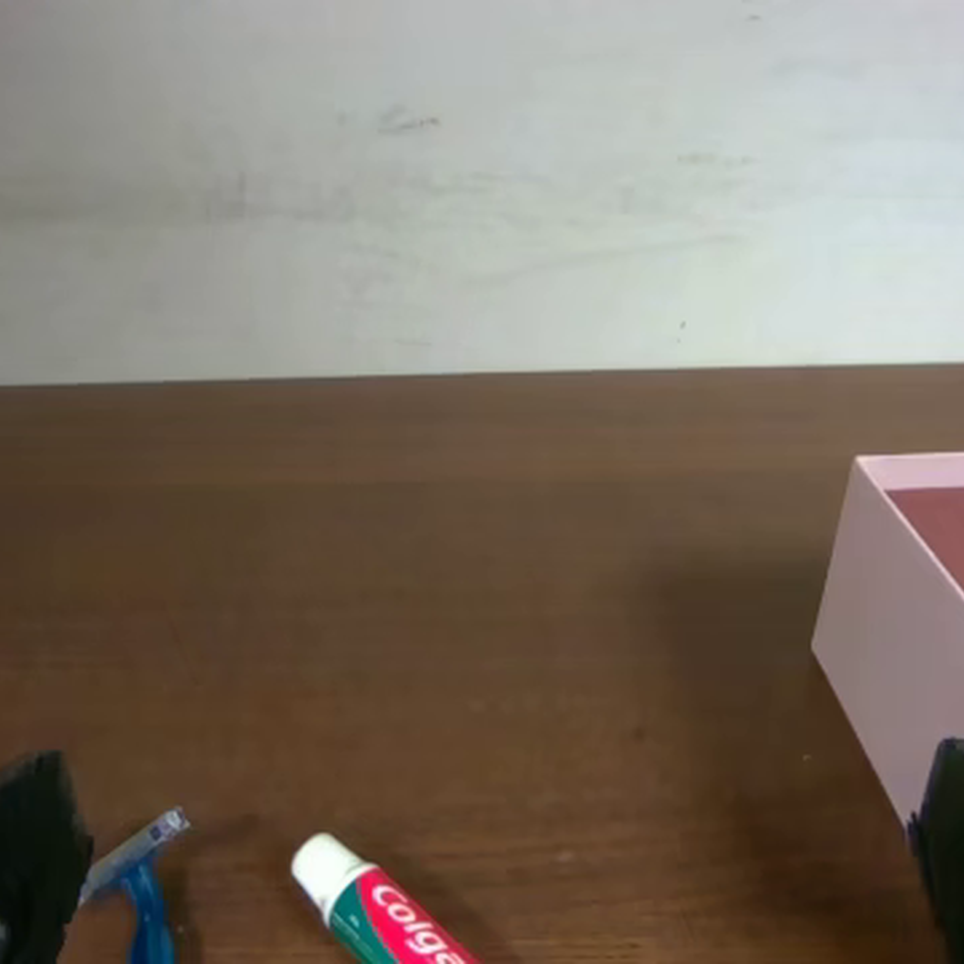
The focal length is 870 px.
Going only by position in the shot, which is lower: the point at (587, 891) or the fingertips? the point at (587, 891)
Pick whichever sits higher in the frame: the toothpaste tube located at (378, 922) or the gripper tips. the gripper tips
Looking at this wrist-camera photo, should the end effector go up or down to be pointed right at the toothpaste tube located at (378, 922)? down
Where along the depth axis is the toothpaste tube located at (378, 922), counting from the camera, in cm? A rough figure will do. around 24 centimetres
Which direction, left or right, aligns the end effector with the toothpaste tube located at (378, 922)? left
